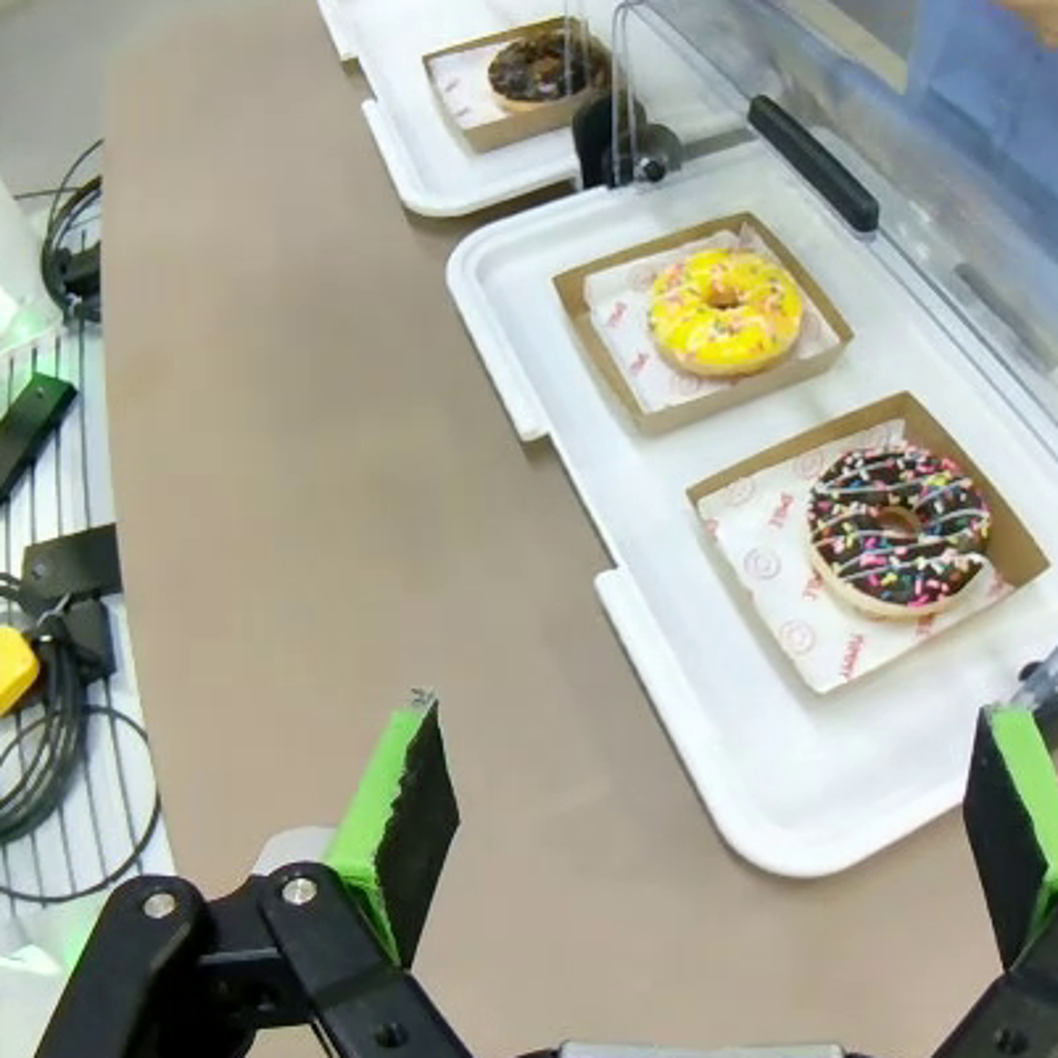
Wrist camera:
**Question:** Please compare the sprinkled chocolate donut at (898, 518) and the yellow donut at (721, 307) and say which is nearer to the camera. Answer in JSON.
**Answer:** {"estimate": "sprinkled chocolate donut"}

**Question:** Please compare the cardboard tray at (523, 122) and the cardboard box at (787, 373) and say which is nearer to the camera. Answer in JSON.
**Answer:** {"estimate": "cardboard box"}

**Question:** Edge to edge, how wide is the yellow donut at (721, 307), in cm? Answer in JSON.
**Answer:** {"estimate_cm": 9.0}

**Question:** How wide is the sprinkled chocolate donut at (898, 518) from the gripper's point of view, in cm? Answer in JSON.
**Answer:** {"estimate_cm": 9.0}

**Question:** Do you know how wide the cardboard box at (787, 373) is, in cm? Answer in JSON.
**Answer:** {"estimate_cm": 14.3}

